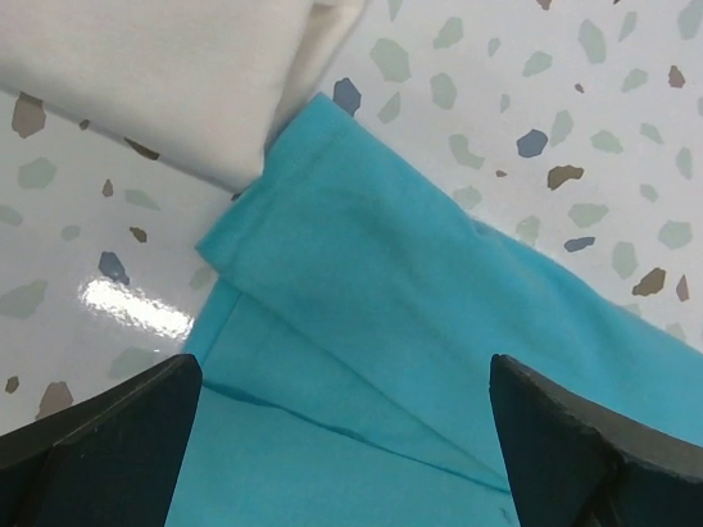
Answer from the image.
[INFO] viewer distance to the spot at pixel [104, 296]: 21.1 cm.
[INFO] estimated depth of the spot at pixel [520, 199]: 23.2 cm.
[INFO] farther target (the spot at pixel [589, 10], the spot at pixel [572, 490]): The spot at pixel [589, 10].
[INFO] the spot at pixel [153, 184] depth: 21.0 cm.
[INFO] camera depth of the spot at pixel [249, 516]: 22.6 cm.
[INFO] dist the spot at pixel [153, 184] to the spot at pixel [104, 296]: 5.1 cm.
